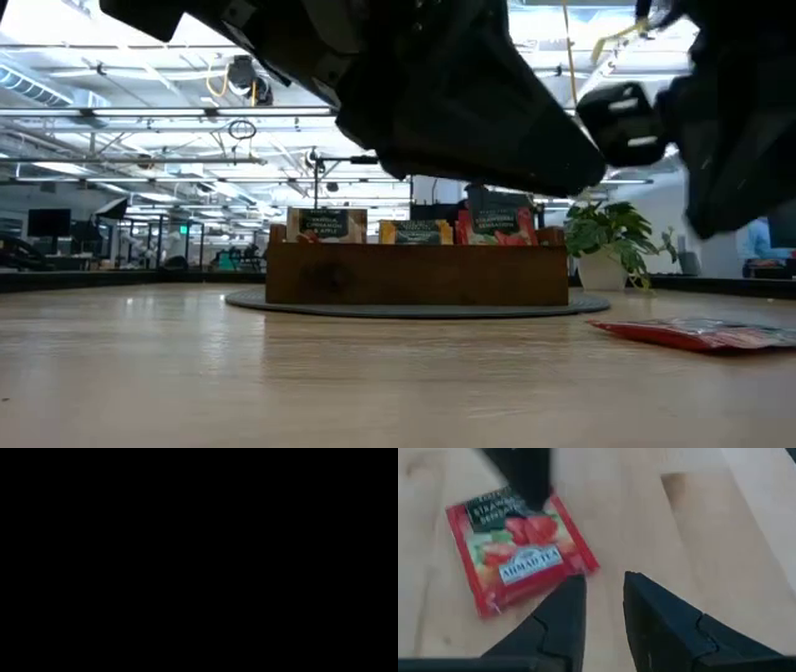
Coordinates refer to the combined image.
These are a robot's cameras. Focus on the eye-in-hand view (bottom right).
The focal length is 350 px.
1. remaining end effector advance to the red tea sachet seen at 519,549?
Something like 3.1 in.
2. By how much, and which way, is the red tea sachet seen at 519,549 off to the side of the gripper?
That's 1.5 in to the left.
